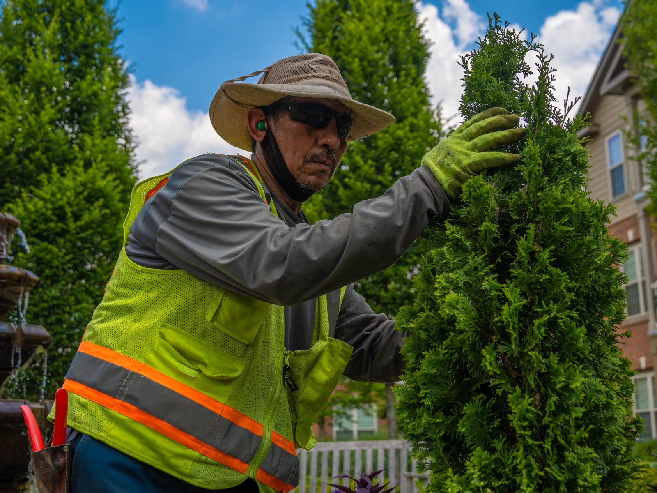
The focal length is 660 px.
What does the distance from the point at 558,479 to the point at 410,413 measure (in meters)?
0.53

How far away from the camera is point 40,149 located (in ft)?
36.1

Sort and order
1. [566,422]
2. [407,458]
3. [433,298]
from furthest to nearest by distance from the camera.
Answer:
[407,458], [433,298], [566,422]

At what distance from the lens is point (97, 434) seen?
231 centimetres

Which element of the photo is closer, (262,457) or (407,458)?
(262,457)

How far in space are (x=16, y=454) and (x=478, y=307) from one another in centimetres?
487

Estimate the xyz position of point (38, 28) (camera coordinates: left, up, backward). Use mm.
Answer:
(5251, 3949, -11970)

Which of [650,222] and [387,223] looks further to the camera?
[650,222]

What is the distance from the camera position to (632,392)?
2.15m

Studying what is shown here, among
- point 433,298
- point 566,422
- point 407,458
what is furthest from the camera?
point 407,458

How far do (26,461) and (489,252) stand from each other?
4955mm

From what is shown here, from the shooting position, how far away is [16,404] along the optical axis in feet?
18.0

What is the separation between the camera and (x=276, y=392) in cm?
259

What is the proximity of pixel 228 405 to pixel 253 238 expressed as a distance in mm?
683

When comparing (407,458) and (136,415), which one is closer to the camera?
(136,415)

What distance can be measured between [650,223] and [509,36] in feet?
58.4

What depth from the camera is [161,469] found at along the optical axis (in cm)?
230

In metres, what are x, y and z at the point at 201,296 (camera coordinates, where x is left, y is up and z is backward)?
(0.46, -0.18, -2.38)

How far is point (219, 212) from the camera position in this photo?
2218mm

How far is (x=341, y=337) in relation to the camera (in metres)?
3.29

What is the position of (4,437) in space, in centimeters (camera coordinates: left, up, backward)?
(267, -157, -543)

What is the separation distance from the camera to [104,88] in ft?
39.2

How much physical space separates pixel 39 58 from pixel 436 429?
11.5 meters
